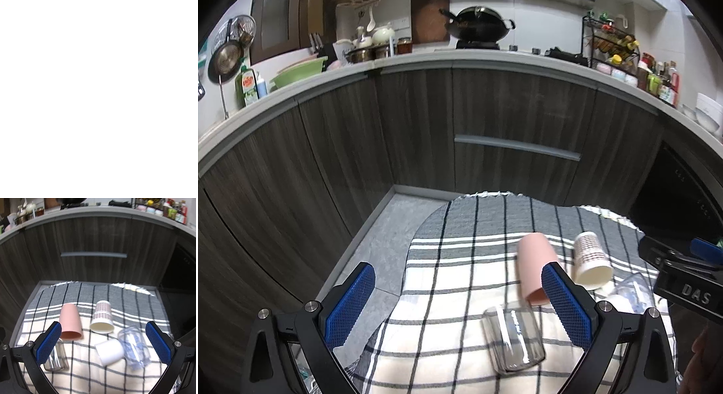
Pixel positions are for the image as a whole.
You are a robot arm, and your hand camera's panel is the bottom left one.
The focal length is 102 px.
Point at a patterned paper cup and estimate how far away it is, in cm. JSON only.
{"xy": [102, 317], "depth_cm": 28.4}
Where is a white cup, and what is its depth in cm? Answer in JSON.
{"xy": [109, 352], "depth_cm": 21.9}
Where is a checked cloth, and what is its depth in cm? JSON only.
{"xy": [85, 377], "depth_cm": 21.3}
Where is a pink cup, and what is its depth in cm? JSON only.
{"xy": [70, 322], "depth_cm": 27.2}
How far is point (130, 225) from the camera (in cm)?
61.4
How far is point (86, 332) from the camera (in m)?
0.318
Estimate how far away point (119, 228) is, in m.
0.641
